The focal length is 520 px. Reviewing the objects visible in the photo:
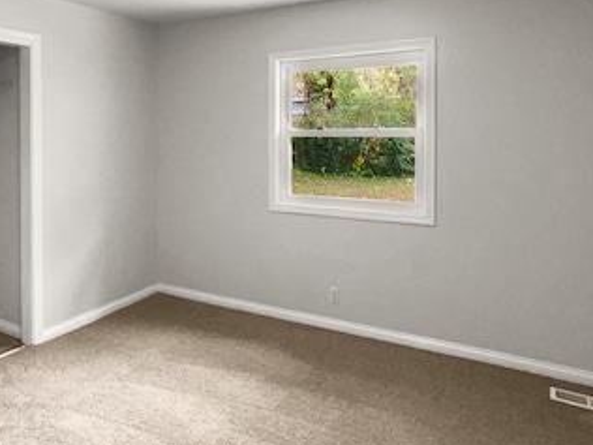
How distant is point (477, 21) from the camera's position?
3244mm

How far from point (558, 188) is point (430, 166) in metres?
0.74

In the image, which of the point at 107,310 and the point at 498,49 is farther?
the point at 107,310

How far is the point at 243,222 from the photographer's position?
428 cm

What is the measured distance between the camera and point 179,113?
4397mm

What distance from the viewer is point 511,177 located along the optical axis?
334 centimetres

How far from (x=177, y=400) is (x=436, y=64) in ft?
8.51

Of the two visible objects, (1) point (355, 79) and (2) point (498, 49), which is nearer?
(2) point (498, 49)

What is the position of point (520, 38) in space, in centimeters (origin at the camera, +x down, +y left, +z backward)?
(-114, -135, -316)

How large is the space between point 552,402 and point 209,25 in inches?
137

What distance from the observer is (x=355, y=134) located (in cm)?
387

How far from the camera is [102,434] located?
265 cm

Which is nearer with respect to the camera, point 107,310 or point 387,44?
point 387,44

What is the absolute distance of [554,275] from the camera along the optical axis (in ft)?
10.9

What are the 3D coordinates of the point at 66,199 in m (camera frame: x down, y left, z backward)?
(-0.18, 1.70, -3.72)

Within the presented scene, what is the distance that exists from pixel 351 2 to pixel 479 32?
2.97 feet

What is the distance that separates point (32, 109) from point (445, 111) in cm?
278

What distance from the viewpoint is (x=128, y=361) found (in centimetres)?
343

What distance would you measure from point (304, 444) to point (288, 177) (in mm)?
2045

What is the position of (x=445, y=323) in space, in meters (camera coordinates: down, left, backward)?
(0.63, -0.96, -3.69)

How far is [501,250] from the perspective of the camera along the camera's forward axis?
11.3 feet
